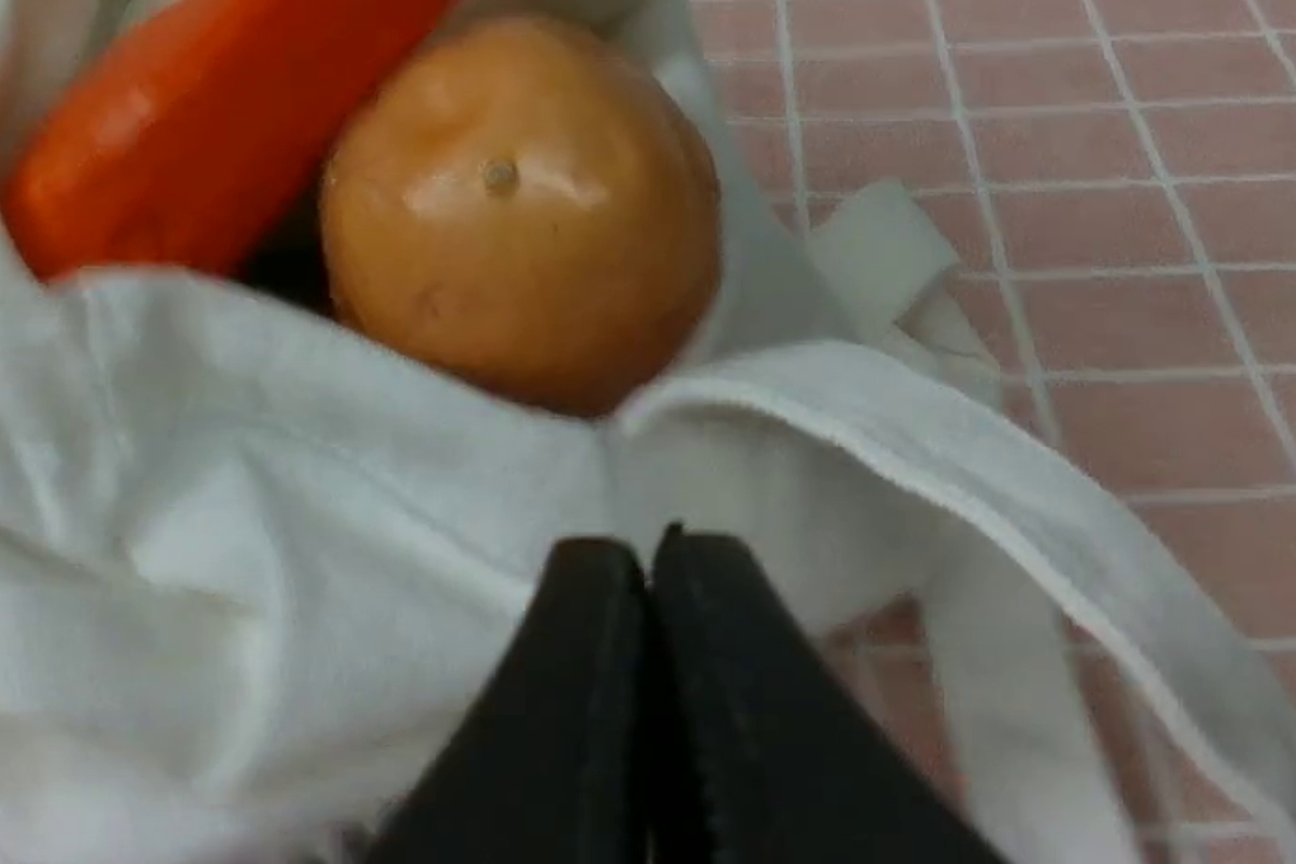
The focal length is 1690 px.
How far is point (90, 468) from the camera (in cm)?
24.3
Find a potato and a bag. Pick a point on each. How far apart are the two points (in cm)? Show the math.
Potato: pixel (520, 205), depth ~ 24.6 cm
Bag: pixel (15, 529), depth ~ 24.1 cm
Offset in the image plane ~ 8.5 cm
Depth offset = 24.6 - 24.1 = 0.5 cm
Distance = sqrt(offset in the image plane**2 + depth offset**2) = sqrt(8.5**2 + 0.5**2) = 8.5 cm
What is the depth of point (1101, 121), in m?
0.498
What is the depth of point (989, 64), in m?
0.530
